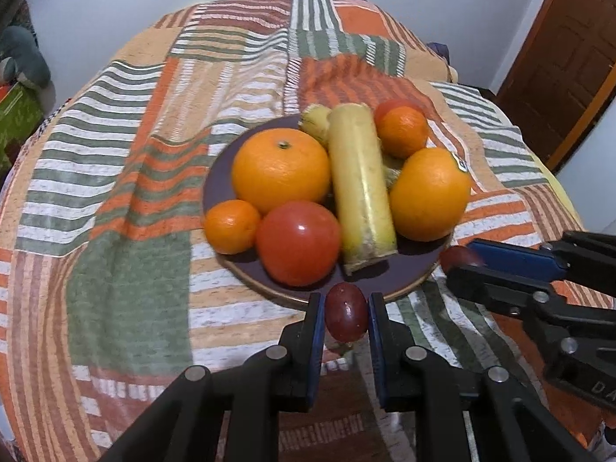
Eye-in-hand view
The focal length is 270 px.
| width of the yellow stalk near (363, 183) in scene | 0.032m |
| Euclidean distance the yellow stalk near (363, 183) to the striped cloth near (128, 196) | 0.183m |
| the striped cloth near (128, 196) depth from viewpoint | 0.160m |
